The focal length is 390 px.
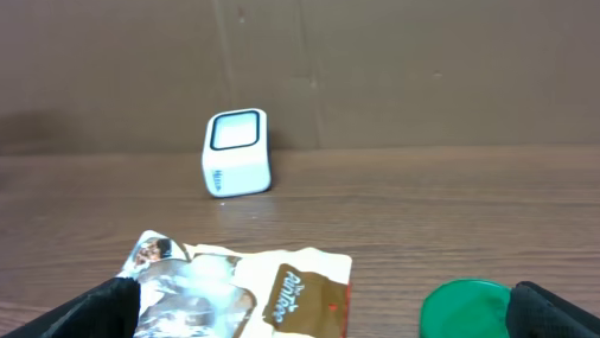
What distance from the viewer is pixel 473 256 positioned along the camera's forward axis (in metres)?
0.365

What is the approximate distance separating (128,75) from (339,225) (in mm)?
499

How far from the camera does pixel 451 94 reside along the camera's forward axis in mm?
553

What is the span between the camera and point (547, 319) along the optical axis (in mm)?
76

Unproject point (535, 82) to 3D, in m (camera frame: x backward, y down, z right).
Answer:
(-0.512, -0.121, 0.330)

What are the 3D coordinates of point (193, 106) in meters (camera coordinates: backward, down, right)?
(-0.696, -0.112, -0.188)

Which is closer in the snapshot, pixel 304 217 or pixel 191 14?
pixel 304 217

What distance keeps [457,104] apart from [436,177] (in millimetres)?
127

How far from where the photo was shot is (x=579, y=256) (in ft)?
1.117

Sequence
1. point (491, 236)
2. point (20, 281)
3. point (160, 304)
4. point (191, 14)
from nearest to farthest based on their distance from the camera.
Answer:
point (160, 304) < point (491, 236) < point (20, 281) < point (191, 14)

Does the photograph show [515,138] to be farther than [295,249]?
Yes

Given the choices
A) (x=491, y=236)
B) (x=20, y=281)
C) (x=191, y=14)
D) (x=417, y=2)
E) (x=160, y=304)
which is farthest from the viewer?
(x=191, y=14)

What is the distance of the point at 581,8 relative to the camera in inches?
17.96

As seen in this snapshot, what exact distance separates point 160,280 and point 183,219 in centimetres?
14.7

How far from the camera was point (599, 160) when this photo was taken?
48.2cm

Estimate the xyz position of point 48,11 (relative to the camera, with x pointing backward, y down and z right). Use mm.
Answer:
(-694, -278, -442)

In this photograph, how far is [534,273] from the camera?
1.091 feet

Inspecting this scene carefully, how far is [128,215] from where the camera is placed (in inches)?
21.50

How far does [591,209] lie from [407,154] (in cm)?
25.0

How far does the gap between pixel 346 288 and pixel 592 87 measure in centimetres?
44.1

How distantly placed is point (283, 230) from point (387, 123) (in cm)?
26.0

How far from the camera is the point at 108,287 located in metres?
0.089
